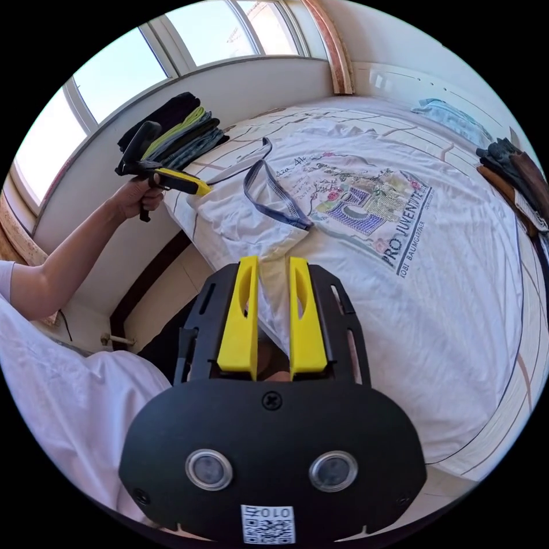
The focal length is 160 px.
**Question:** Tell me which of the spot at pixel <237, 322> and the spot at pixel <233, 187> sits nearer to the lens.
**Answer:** That would be the spot at pixel <237, 322>.

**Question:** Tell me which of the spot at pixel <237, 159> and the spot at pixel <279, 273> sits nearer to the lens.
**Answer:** That would be the spot at pixel <279, 273>.

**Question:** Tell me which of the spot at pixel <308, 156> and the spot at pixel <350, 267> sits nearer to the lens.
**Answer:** That would be the spot at pixel <350, 267>.

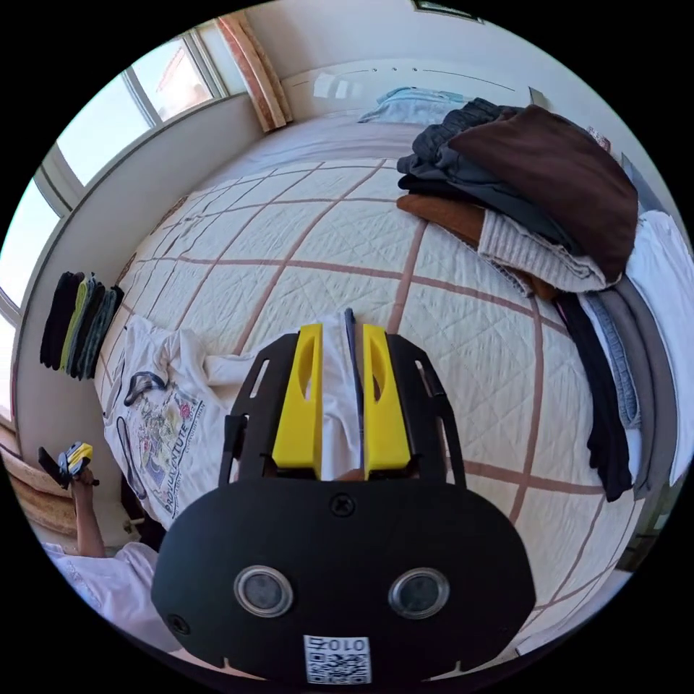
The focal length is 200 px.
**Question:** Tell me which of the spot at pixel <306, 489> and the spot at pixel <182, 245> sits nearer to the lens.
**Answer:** That would be the spot at pixel <306, 489>.

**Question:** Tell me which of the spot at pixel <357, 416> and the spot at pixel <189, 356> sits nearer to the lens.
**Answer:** That would be the spot at pixel <357, 416>.

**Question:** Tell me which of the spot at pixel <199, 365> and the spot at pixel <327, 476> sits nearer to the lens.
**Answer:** That would be the spot at pixel <327, 476>.

